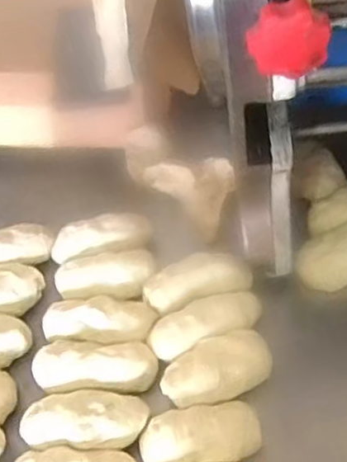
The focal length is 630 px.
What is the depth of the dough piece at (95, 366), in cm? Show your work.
Edge pixels: (31, 366), (158, 366)
Actual size ~ 10.9 cm
Size in the image = 158 - 31 = 127 px
Distance from the camera = focal length * actual size / size in the image = 630 * 10.9 / 127 = 54.1 cm
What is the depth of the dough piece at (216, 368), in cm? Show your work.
Edge pixels: (159, 384), (272, 355)
Actual size ~ 9.9 cm
Size in the image = sqrt((272 - 159)**2 + (384 - 355)**2) = 117 px
Distance from the camera = focal length * actual size / size in the image = 630 * 9.9 / 117 = 53.3 cm
